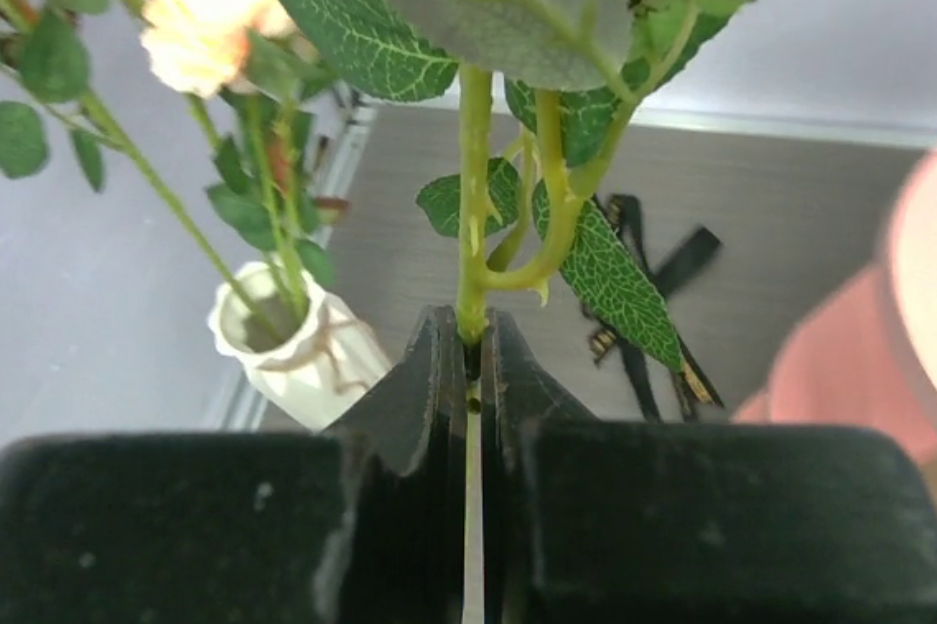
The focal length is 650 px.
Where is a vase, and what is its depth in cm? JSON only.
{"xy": [331, 361], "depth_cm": 41.1}
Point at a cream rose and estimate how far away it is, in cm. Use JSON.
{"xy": [200, 9], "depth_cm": 27.6}
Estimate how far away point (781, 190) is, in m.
0.654
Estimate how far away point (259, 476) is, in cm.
3.3
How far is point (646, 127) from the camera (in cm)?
71.8
